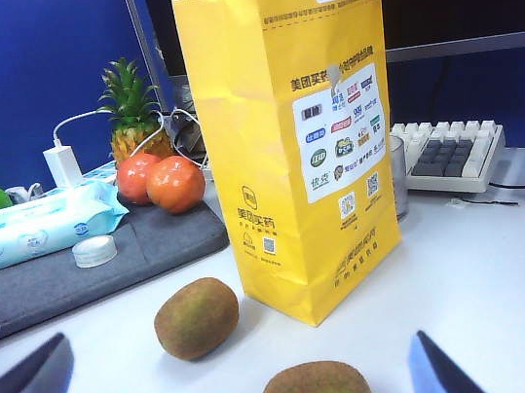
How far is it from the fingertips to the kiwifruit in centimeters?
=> Estimated at 19.6 cm.
